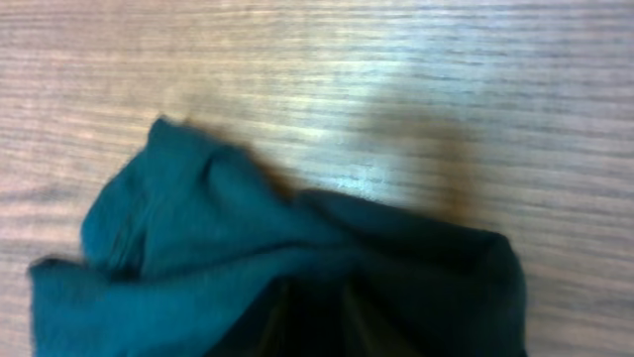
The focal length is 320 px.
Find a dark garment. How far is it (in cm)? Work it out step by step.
Location: (205, 248)
Opposite edges: (82, 238), (504, 238)
Span in the image = 504 - 82 = 422 px
Actual span ~ 14.3 cm
Distance from the camera = focal length * actual span / span in the image = 320 * 14.3 / 422 = 10.8 cm
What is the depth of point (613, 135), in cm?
8.1
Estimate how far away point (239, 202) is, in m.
0.101
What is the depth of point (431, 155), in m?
0.094
